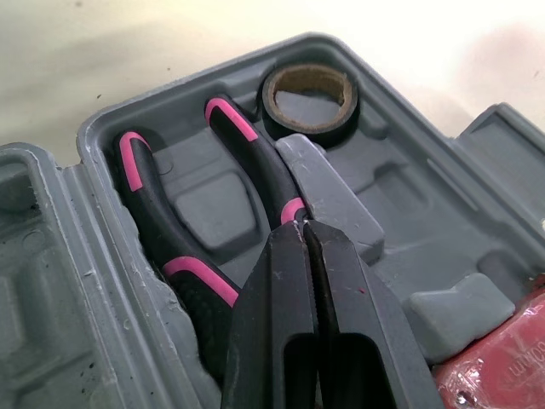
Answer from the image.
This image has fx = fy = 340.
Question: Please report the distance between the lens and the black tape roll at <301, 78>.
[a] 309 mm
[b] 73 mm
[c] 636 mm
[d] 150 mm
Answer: [d]

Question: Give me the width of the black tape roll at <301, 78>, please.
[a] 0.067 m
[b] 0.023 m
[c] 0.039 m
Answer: [c]

